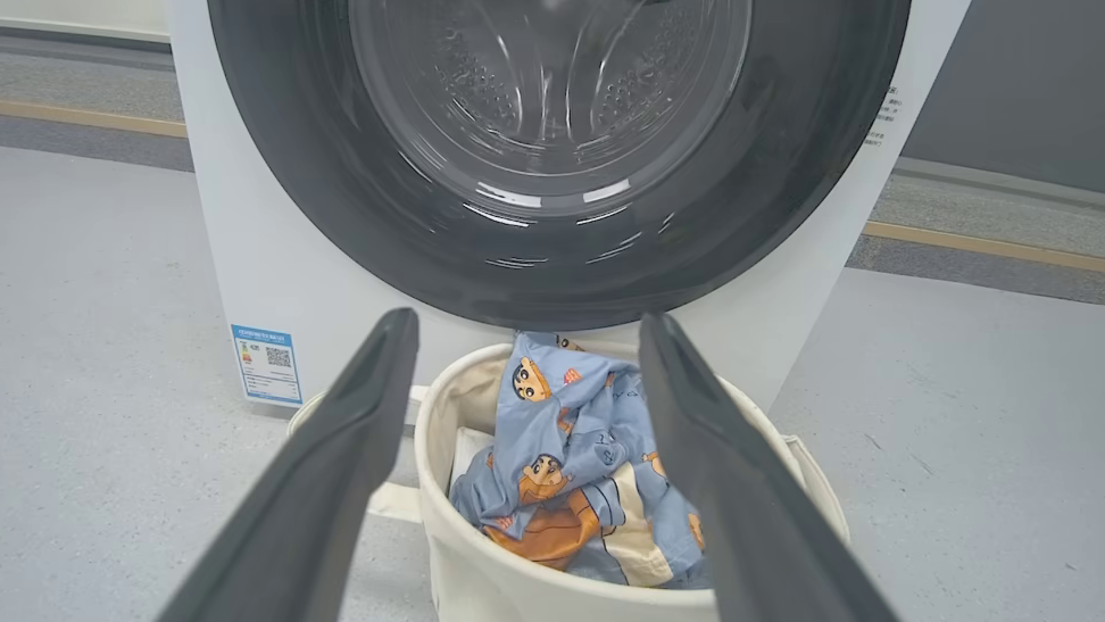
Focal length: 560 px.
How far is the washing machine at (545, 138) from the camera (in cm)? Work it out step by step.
Physical size ≈ 64.2 cm
Edge pixels: (189, 138), (905, 138)
Size in the image = 905 - 189 = 716 px
Distance from the camera = focal length · physical size / size in the image = 560 · 64.2 / 716 = 50.2 cm
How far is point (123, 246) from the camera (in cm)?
101.8
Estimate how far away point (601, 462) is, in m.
0.46
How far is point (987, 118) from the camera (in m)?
1.41
